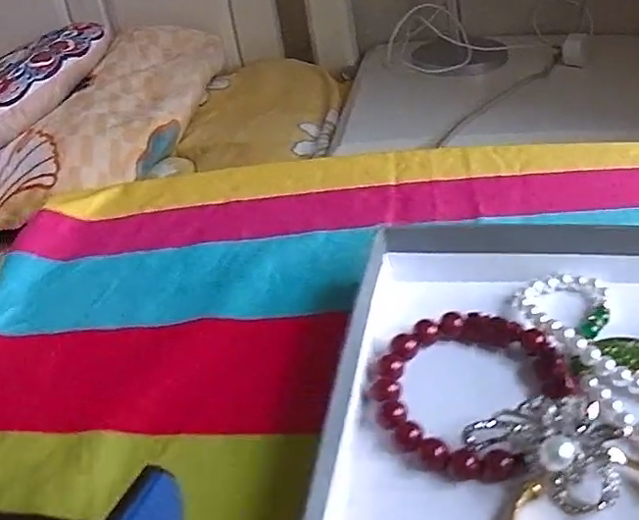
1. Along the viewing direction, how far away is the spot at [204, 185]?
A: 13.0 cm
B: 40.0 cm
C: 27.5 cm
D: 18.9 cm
B
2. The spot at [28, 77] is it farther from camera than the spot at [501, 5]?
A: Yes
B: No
B
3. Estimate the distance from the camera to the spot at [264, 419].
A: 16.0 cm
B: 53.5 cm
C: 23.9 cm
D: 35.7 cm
C
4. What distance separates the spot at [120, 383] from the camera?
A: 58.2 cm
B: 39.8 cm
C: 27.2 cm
C
